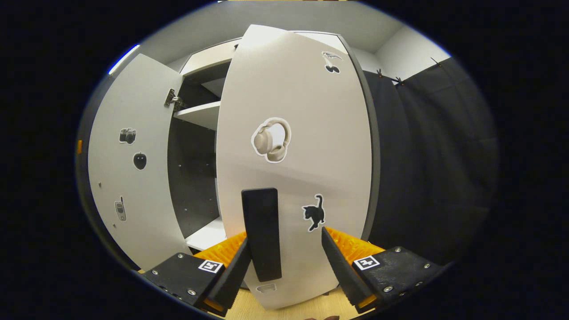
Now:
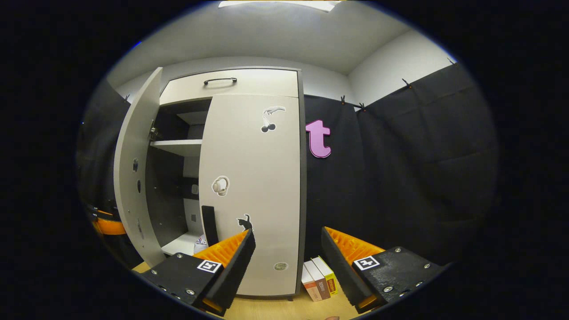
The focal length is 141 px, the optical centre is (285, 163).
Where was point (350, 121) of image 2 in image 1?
[391, 94]
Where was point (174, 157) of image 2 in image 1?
[204, 130]
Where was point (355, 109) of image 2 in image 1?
[393, 83]
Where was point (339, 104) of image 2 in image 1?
[377, 77]
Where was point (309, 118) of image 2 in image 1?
hidden
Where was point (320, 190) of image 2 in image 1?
hidden
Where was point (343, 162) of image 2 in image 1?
[391, 135]
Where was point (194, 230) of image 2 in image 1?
hidden
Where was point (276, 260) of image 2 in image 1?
hidden
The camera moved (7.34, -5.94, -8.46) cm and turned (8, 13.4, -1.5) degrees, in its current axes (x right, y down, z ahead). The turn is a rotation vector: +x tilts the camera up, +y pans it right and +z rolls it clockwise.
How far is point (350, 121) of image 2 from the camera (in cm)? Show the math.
Same point in image 1: (391, 94)
Lens distortion: too large to triangulate
Depth ≈ 97.9 cm
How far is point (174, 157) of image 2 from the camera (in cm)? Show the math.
Same point in image 1: (204, 130)
Lens distortion: too large to triangulate
Depth ≈ 48.8 cm
